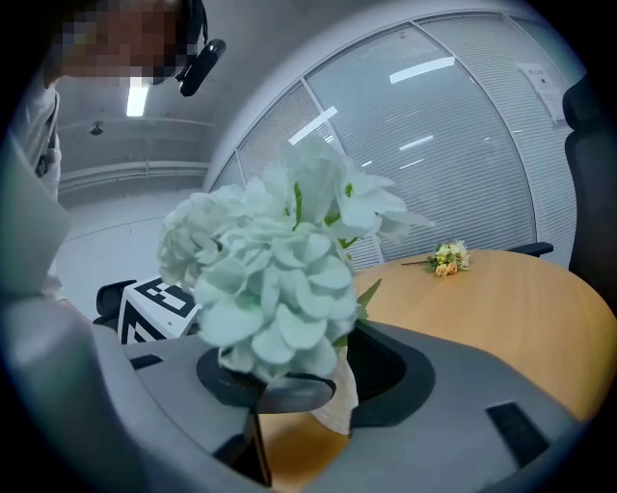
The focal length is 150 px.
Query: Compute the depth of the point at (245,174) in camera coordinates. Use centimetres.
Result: 146.4
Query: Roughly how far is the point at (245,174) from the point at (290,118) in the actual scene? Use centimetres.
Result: 77.8
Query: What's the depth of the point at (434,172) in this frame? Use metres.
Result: 0.625
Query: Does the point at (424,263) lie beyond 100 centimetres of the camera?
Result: No.
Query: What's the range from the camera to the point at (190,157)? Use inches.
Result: 73.9
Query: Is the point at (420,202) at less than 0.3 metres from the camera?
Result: No.
